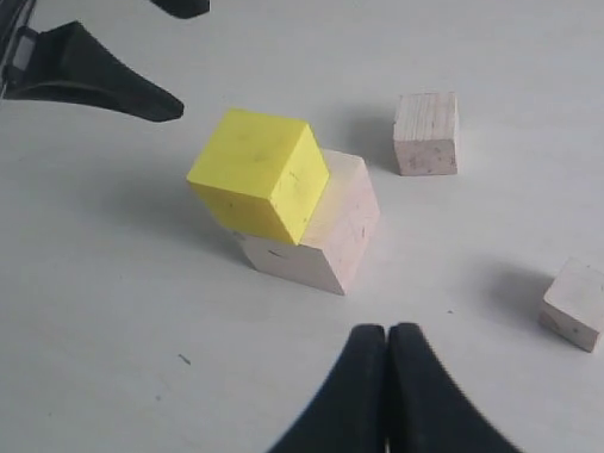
Measured against the claw, the yellow cube at <257, 174> lies left.
Measured against the claw, the smallest cube at <584, 298> lies right.
Measured against the claw, the large cube at <324, 262> lies left.
